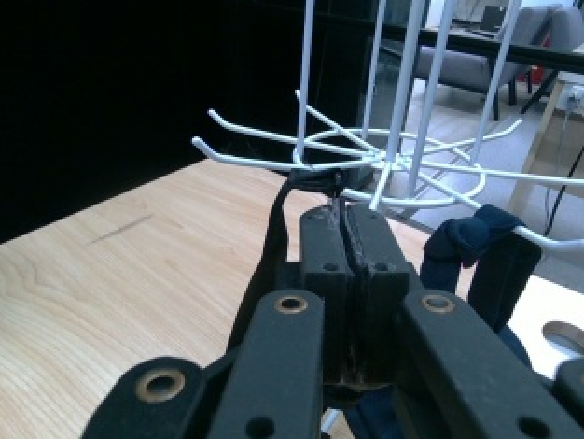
In this image, the depth of pixel x=142, y=71 is roughly 112 cm.
Along the camera's viewing axis, pixel x=111, y=419 is 5 cm out.
When pixel x=183, y=305 and pixel x=107, y=94 are compared by distance to the camera, the closer is pixel x=183, y=305.
The vector from pixel x=142, y=71 to pixel x=111, y=419 has a length of 121 cm.
The picture puts pixel x=69, y=350 at a depth of 35 cm.
In this image, the depth of pixel x=258, y=325 is roughly 7 cm.
From pixel x=105, y=146 to pixel x=258, y=325 it is 116 cm.
The picture puts pixel x=105, y=146 at a depth of 109 cm.
